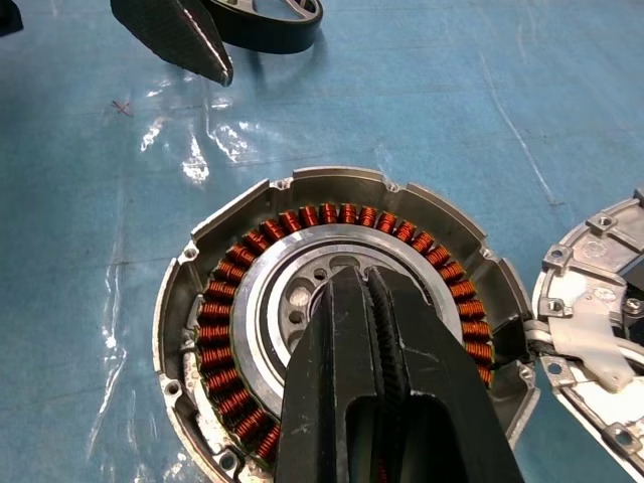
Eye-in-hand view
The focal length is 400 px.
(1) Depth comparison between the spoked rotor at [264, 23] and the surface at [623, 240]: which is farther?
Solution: The spoked rotor at [264, 23]
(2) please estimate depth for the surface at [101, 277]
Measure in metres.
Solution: Approximately 0.133 metres
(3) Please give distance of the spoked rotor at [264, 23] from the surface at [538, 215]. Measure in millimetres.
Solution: Approximately 142 millimetres
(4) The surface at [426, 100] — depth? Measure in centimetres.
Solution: Approximately 20.3 centimetres
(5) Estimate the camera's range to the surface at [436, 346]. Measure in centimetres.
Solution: Approximately 6.7 centimetres
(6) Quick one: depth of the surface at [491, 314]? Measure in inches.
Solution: Approximately 4.6 inches
